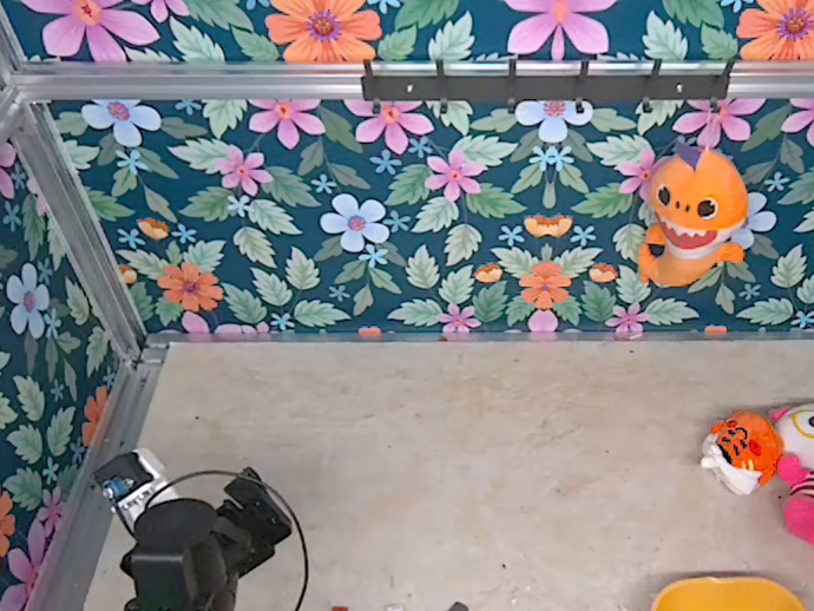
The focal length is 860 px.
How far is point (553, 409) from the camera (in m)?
1.157
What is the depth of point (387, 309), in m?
1.232
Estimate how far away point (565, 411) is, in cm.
115.5
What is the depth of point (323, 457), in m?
1.099
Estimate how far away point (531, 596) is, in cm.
97.8
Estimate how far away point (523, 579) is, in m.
0.991
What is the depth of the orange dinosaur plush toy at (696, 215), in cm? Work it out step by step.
Edges: (648, 211), (745, 219)
Actual span: about 11.0 cm
Span in pixels = sqrt((745 - 648)^2 + (219 - 211)^2) = 97 px
Depth = focal length * actual span / span in pixels = 860 * 11.0 / 97 = 97.5 cm
